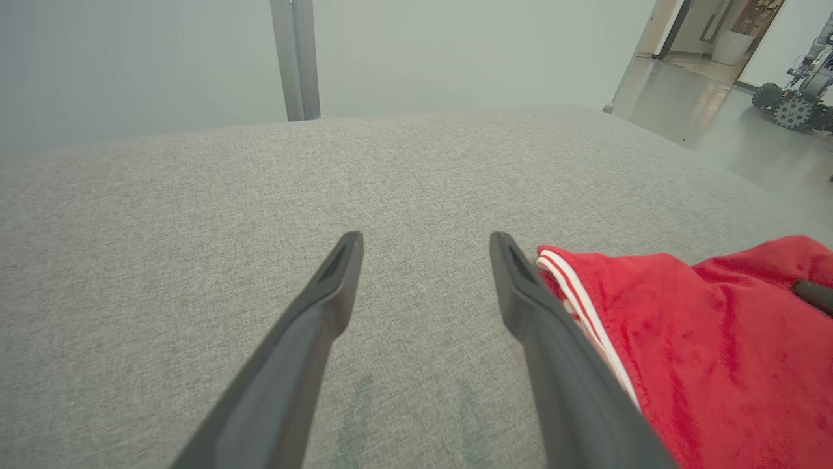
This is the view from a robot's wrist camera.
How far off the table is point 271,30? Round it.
Its height is 2 centimeters.

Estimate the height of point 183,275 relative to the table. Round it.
It's 0 centimeters up.

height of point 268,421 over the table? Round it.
Its height is 9 centimeters.

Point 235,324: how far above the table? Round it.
It's 0 centimeters up.

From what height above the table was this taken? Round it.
It's 15 centimeters up.

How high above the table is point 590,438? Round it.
Its height is 9 centimeters.

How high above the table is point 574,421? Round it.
It's 9 centimeters up.

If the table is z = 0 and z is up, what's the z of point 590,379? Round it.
It's 9 centimeters up.

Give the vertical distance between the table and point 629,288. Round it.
Its height is 2 centimeters.

